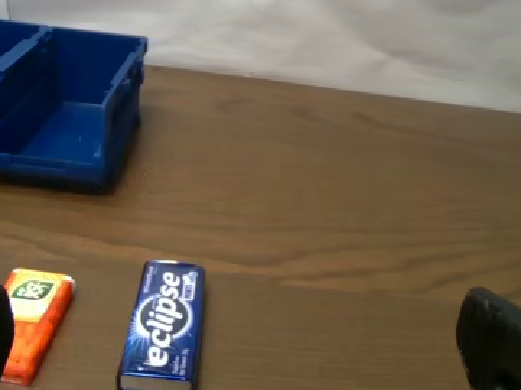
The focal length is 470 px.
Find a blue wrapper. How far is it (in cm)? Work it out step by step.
Pixel: (165, 327)
Endpoints: (130, 326), (201, 335)
Span in the image = √((201 - 130)² + (335 - 326)²) = 72 px
True span ≈ 3.8 cm
Depth = focal length × true span / span in the image = 470 × 3.8 / 72 = 24.8 cm
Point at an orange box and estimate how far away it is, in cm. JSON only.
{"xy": [33, 299], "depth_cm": 9.2}
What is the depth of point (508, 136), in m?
0.58
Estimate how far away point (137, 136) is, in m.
0.46
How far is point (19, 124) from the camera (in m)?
0.40
